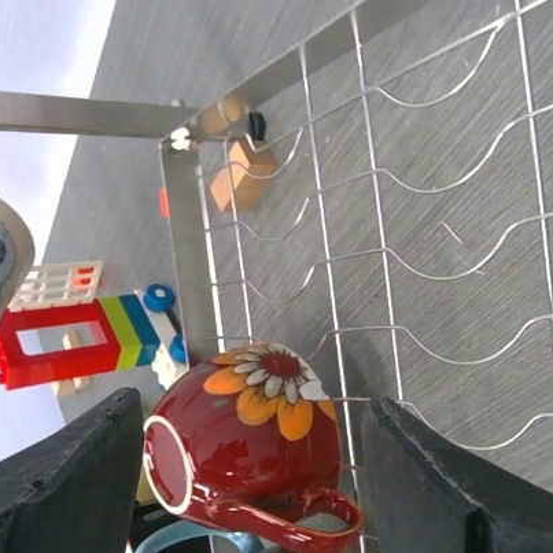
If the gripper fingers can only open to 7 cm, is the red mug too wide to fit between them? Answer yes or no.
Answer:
Yes
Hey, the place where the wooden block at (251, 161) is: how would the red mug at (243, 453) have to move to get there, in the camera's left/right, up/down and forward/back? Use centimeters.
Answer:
right 0.2, up 18.1 and forward 10.2
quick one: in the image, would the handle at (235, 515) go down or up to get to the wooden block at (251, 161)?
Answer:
up
